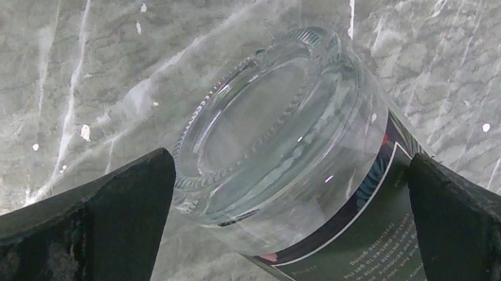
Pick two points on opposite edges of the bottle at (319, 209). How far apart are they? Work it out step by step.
Physical span ≈ 7.6 cm
Edge pixels: (274, 276), (390, 106)
Span in pixels = √((390 − 274)² + (276 − 106)²) = 206 px
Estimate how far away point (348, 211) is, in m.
0.137
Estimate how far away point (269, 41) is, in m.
0.209
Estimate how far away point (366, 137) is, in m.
0.138
